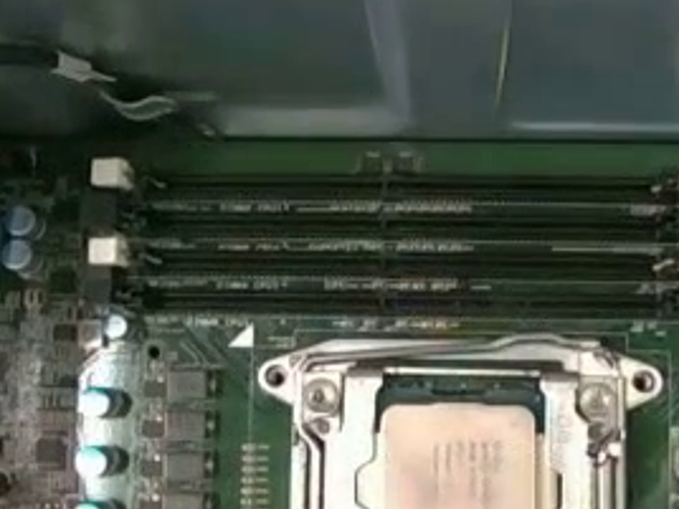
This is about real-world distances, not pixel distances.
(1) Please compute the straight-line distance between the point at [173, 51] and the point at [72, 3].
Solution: 2.8 cm.
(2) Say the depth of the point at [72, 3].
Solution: 20.1 cm.
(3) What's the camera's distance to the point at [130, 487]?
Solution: 25.8 cm.
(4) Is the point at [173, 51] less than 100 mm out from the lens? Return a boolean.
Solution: False
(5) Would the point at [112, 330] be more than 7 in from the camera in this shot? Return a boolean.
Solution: True
